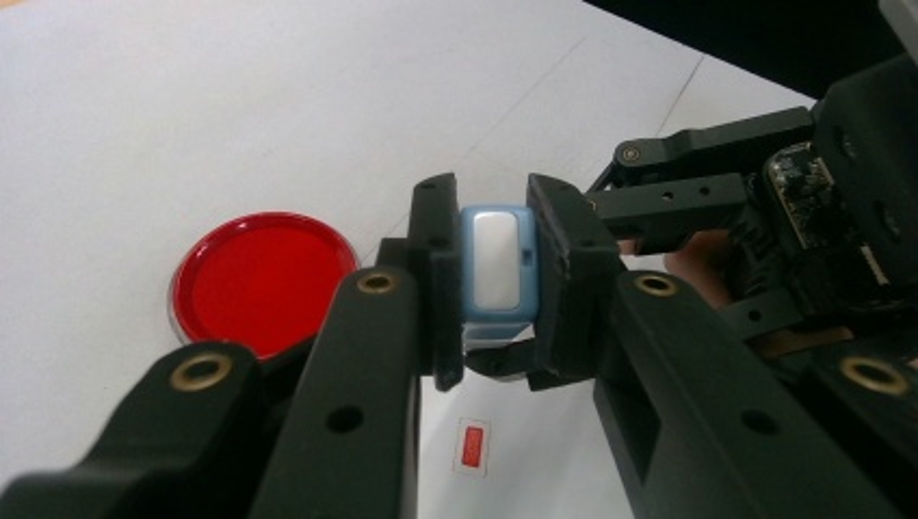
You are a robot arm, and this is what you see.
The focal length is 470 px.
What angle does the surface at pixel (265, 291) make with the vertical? 89°
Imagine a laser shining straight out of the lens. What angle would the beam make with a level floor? 54°
